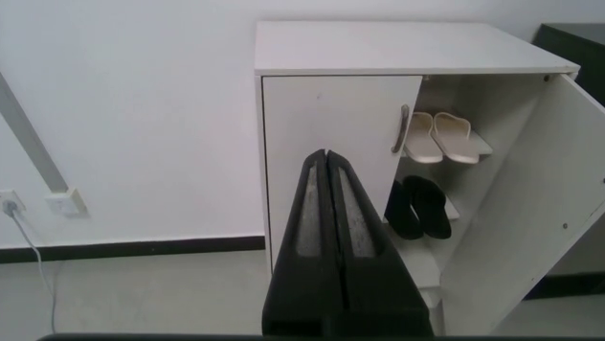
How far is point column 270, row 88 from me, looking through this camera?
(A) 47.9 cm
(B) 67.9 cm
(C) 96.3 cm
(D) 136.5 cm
A
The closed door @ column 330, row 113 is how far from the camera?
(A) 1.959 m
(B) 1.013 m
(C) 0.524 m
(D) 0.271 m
C
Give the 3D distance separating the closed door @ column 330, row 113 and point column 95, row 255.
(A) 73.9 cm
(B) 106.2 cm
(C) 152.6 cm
B
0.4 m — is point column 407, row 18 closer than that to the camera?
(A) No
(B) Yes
A
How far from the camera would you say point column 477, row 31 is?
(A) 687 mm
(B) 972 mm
A
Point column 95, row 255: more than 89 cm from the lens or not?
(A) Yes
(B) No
A
